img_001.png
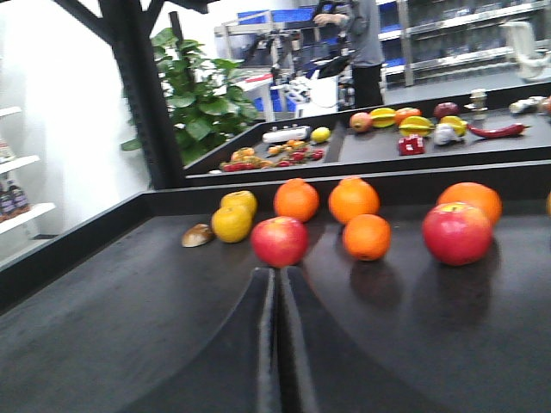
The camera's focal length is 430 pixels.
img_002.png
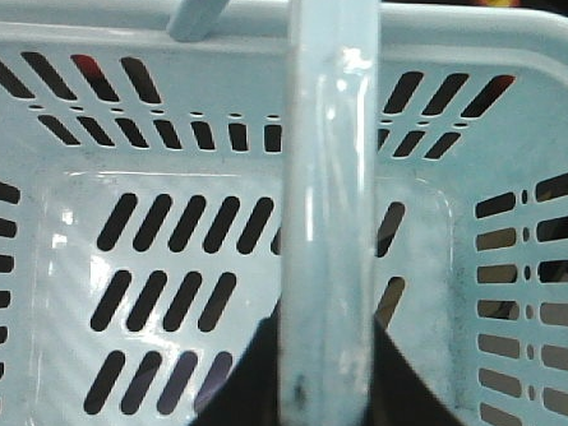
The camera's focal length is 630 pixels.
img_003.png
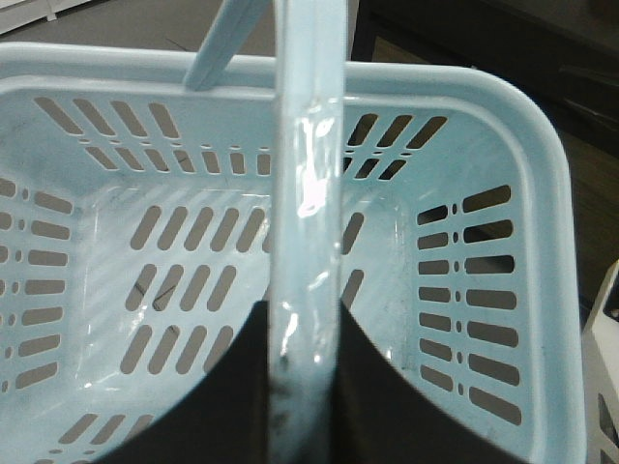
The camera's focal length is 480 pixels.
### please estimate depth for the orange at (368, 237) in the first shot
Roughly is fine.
68 cm.

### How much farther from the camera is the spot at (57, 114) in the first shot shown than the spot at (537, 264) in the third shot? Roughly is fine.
233 cm.

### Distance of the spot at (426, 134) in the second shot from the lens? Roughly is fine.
28 cm.

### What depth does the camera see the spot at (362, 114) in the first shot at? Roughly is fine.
157 cm.

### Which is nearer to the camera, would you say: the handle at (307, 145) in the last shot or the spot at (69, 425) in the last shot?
The handle at (307, 145) in the last shot.

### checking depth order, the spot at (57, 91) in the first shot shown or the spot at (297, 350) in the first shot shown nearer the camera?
The spot at (297, 350) in the first shot shown.

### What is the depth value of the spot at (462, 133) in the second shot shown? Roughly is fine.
27 cm.

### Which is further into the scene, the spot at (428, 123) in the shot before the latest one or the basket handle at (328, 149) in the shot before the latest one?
The spot at (428, 123) in the shot before the latest one.

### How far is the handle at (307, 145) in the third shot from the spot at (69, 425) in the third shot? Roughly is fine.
26 cm.

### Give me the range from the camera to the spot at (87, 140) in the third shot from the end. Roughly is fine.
250 cm.

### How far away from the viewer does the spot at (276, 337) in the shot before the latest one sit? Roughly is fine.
10 cm.

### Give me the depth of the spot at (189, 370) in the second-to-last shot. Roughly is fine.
32 cm.

